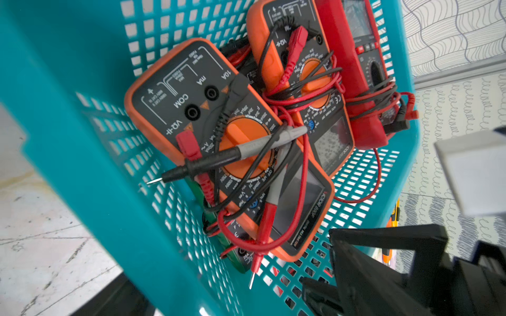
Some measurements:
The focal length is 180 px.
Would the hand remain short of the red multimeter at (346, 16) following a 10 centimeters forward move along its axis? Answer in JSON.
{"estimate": true}

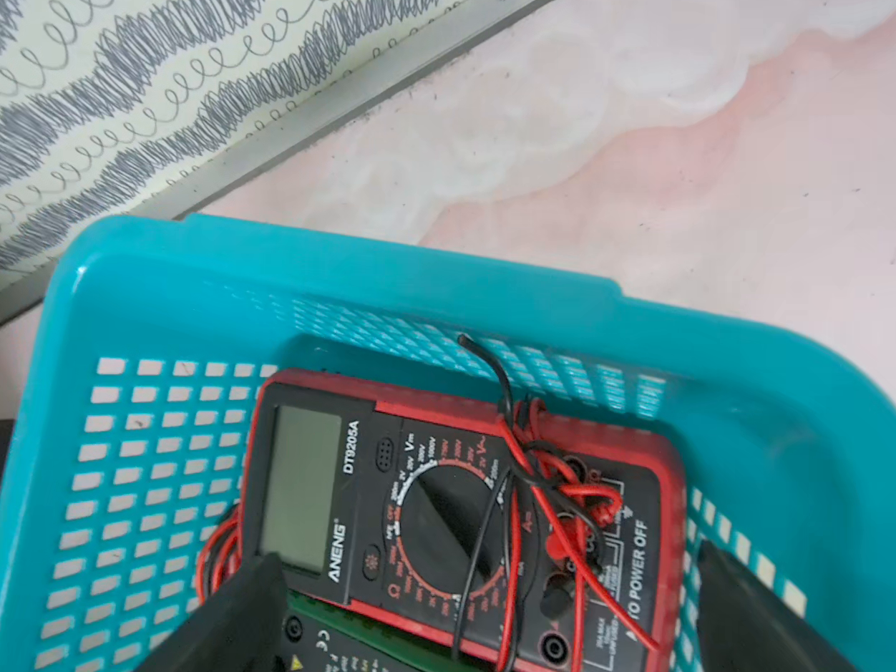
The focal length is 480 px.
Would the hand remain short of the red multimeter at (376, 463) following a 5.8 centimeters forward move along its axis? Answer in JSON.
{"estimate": true}

